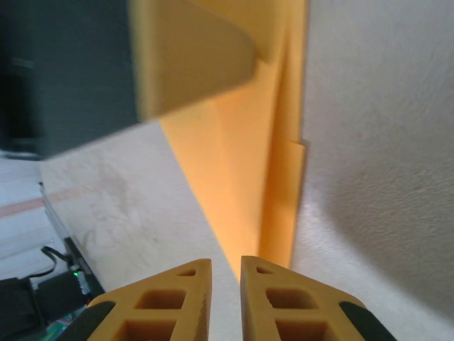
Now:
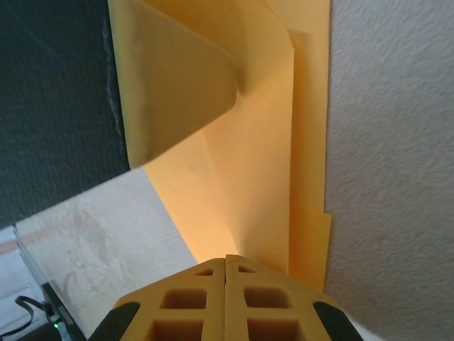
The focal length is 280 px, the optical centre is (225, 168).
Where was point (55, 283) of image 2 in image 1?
[76, 238]
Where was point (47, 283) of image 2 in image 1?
[69, 238]
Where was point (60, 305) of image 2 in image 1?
[80, 257]
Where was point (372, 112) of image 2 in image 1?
[363, 62]
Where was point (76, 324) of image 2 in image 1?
[93, 274]
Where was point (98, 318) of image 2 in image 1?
[115, 267]
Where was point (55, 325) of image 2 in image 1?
[75, 274]
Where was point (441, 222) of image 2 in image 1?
[410, 156]
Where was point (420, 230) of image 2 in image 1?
[393, 164]
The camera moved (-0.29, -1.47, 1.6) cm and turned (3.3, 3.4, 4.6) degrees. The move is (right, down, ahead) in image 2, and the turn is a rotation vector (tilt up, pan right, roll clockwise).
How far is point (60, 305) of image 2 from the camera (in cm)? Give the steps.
Same point in image 1: (80, 257)
Lens distortion: small
Corrected for the turn = (80, 257) rotated by (-3.3, -3.4, -4.6) degrees = (64, 291)
Shift in y = 291 - 305 = -14 px
Pixels from centre = 291 - 168 = 123 px
Depth = (focal length · move down - pixels from centre · move ahead) / shift = (280 · (-1.47) - 123 · 1.6) / (-14) = (-411.6 - 196.8) / (-14) = -608.4 / (-14) = 43.5 cm
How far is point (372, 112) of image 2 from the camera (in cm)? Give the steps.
Same point in image 1: (363, 62)
Lens distortion: small
Corrected for the turn = (363, 62) rotated by (-3.3, -3.4, -4.6) degrees = (333, 73)
Shift in x = 333 - 372 = -39 px
Pixels from centre = 333 - 225 = 108 px
Depth = (focal length · move right - pixels from centre · move ahead) / shift = (280 · (-0.29) - 108 · 1.6) / (-39) = (-81.2 - 172.8) / (-39) = -254 / (-39) = 6.5 cm
